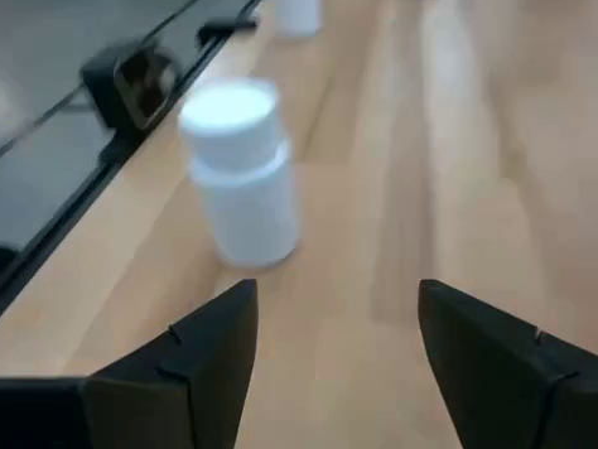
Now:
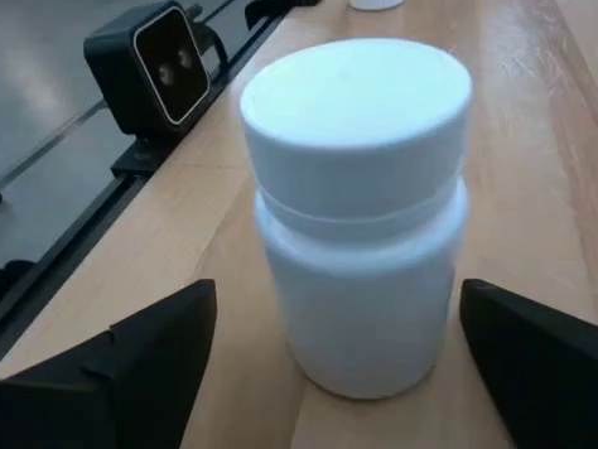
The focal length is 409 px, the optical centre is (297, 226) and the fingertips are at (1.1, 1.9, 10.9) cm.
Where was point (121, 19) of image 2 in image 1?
[107, 53]
